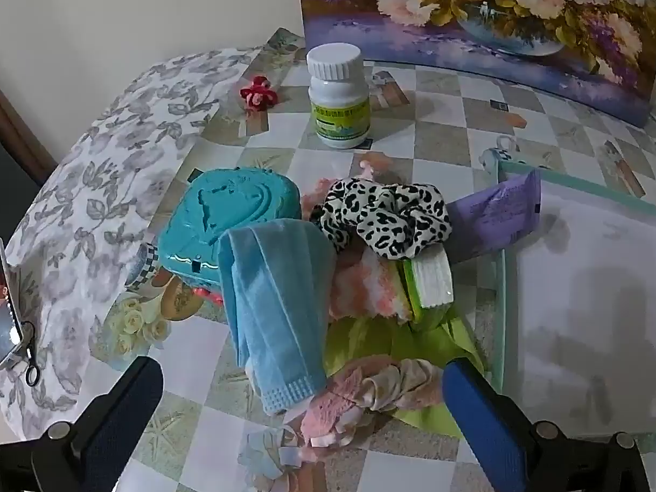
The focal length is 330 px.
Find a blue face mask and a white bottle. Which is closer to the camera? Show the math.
Blue face mask: pixel (276, 268), depth ≈ 15.5 cm
White bottle: pixel (339, 92), depth ≈ 26.9 cm
Comparison: 15.5 < 26.9
Answer: blue face mask
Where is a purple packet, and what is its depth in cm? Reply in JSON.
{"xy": [488, 219], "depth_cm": 19.8}
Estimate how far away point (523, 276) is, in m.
0.225
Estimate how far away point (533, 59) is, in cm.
31.7
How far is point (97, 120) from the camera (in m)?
0.497
